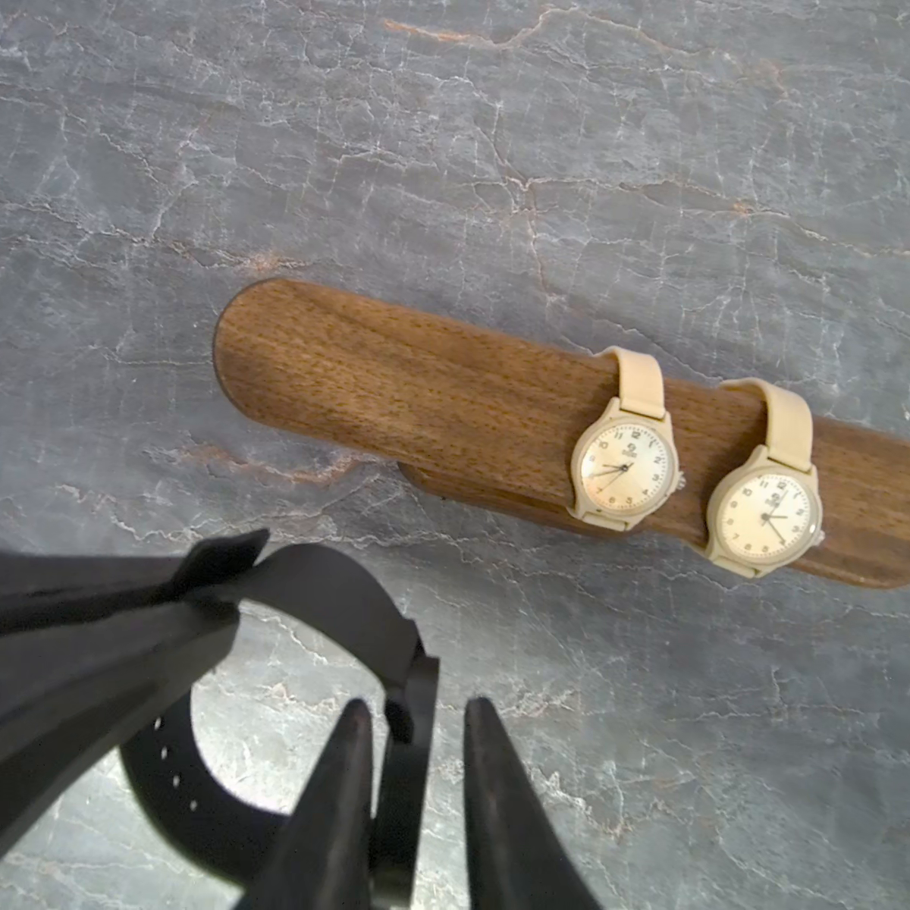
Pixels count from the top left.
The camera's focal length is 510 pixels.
how far left right up down to get on the stand seen at <431, 395>
Use a full sentence. -> Lining the jaws up with the stand seen at <431, 395> requires a translation of 0.5 centimeters right and 2.5 centimeters up.
